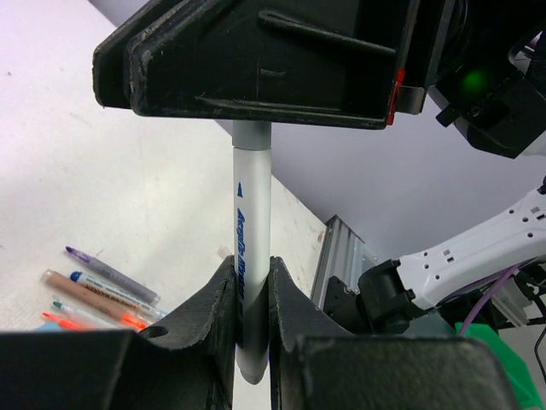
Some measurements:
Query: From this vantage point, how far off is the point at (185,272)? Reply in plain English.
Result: About 41.1 cm from the camera.
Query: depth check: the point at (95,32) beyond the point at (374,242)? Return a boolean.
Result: False
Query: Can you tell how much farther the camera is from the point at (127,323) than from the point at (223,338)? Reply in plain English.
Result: Depth difference is 24.2 cm.
